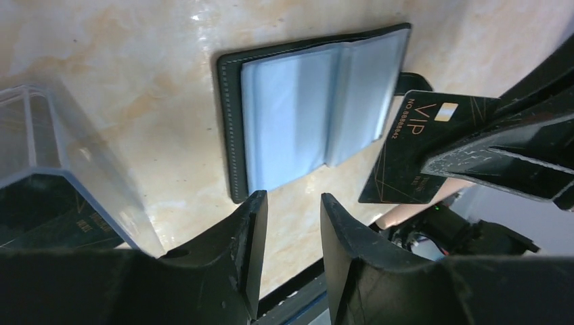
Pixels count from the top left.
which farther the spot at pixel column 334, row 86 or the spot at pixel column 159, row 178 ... The spot at pixel column 334, row 86.
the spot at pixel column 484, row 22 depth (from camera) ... 29.2 centimeters.
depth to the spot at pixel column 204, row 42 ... 13.8 centimeters.
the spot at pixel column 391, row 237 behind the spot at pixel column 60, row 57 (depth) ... 34.8 centimeters.
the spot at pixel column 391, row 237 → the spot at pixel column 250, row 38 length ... 39.8 centimeters.
